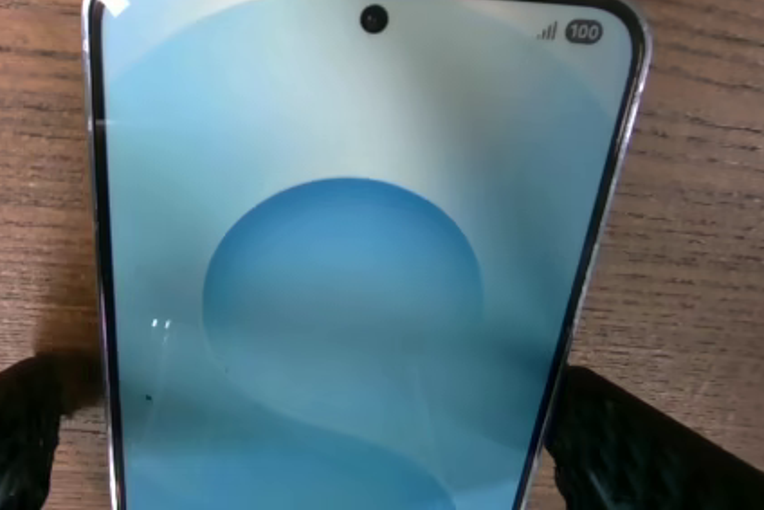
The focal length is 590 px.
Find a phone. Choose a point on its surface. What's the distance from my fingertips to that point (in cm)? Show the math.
Where the fingertips would meet: pixel (306, 394), depth ≈ 9.5 cm
Phone: pixel (361, 123), depth ≈ 7.7 cm
Forward = object depth − fingertip depth = 7.7 − 9.5 = -1.8 cm
Right of the fingertips ≈ 0.7 cm
Down from the fingertips ≈ -4.2 cm
Straight-line distance = √(forward² + right² + down²) = √((-1.8)² + 0.7² + (-4.2)²) = 4.6 cm
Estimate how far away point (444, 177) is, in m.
0.080
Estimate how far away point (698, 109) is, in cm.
8.7
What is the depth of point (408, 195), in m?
0.081
